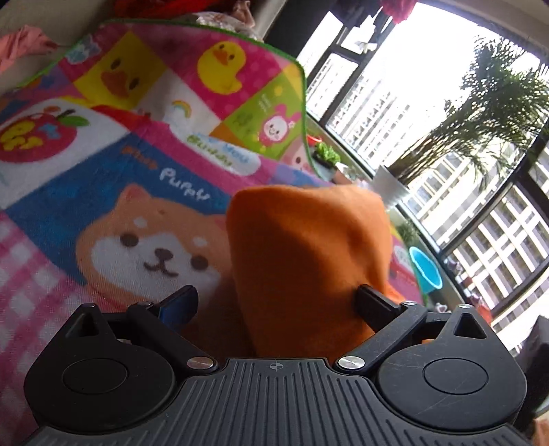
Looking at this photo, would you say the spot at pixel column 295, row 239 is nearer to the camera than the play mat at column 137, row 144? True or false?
True.
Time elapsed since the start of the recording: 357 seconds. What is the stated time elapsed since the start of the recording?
The stated elapsed time is 357 seconds.
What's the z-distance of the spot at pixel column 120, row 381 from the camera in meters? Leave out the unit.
0.048
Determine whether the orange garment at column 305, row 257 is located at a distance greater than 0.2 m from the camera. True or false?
False.
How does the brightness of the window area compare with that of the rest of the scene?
The window area is much brighter than the rest of the scene and appears overexposed.
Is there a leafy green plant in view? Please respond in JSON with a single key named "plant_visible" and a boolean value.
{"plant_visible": true}
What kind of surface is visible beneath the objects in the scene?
The surface is a colourful mat printed with cartoon pictures.
